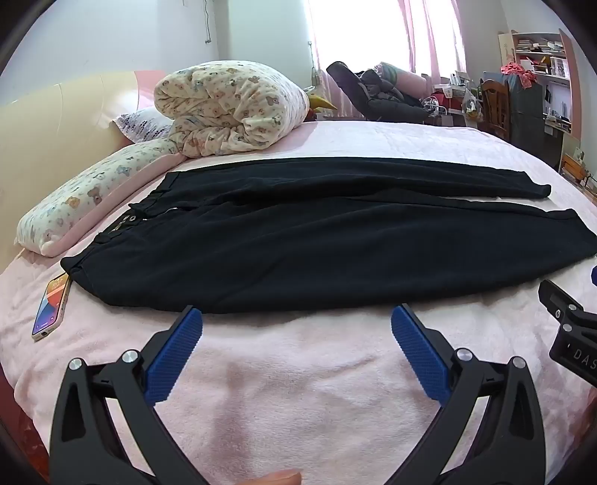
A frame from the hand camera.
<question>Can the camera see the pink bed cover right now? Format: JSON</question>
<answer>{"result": true}</answer>
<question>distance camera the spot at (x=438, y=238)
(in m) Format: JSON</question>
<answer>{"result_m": 0.215}</answer>
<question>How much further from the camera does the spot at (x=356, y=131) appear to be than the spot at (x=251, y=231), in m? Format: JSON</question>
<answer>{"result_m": 0.561}</answer>
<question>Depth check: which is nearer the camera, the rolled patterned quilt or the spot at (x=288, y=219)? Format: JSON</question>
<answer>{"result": "spot at (x=288, y=219)"}</answer>
